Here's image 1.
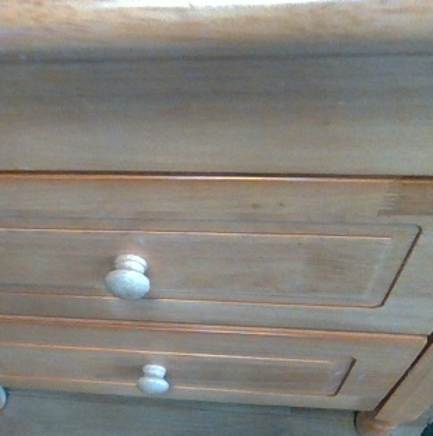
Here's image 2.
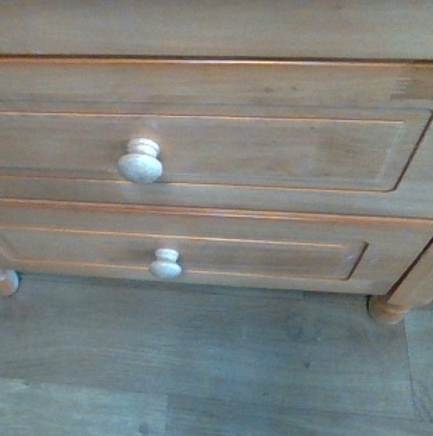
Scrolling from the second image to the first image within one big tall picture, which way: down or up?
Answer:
up
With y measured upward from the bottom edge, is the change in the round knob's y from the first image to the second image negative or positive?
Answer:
positive
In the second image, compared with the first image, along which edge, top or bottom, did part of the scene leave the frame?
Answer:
top
